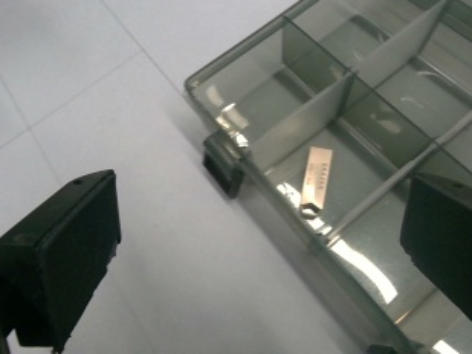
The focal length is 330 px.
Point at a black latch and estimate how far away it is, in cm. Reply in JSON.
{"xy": [223, 164], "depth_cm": 16.0}
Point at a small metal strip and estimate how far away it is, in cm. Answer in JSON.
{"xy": [316, 177], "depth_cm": 17.4}
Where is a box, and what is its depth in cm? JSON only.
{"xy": [396, 133], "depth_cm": 15.5}
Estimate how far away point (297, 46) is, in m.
0.178
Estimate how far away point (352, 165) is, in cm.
17.8
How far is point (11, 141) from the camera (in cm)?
21.6
